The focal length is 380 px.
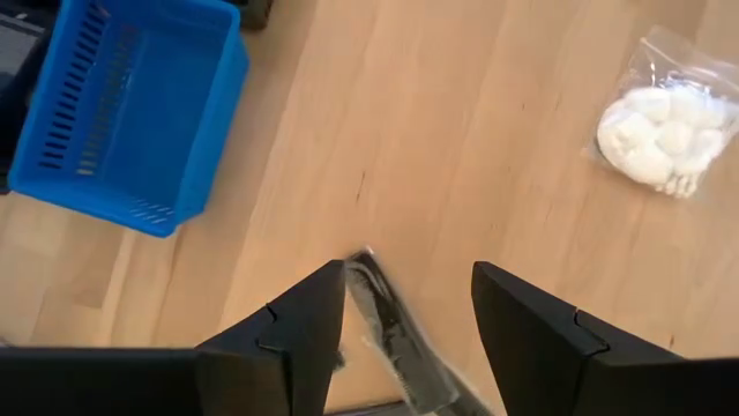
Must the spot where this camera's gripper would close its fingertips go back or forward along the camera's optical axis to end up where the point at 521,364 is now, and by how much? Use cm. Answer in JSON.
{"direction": "back", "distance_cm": 3.3}

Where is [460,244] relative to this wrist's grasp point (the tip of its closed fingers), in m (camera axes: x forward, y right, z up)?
(0.170, 0.055, -0.005)

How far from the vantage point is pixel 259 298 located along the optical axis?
0.934 feet

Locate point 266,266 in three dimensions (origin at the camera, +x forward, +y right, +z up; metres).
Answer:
(0.285, -0.081, -0.042)

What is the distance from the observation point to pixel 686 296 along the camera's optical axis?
27.2 cm

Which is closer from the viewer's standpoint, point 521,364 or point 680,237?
point 521,364

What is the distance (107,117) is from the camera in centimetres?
28.1

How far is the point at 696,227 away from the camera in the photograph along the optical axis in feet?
0.894

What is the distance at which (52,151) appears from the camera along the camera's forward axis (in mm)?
250

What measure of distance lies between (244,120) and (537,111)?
0.224m

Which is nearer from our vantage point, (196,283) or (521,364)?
(521,364)

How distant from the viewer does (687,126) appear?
0.257 m

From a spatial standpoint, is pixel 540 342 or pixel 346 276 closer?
pixel 540 342

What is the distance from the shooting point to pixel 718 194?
27.2 cm

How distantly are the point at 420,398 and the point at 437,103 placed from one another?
0.221 meters

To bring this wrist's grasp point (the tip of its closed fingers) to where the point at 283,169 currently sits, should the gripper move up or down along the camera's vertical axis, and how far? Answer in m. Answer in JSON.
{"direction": "up", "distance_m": 0.052}

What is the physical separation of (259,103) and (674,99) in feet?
0.991

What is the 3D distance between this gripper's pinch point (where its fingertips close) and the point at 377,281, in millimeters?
173

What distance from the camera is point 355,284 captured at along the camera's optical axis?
0.920 ft

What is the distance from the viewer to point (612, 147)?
0.873ft

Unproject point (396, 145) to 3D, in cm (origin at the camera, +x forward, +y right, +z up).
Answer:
(28.4, 1.8, 5.1)

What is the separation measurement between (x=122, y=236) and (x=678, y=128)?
16.39 inches

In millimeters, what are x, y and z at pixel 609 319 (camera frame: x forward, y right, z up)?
(274, 175, -80)

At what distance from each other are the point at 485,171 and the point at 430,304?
0.108m

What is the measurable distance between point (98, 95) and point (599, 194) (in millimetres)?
376
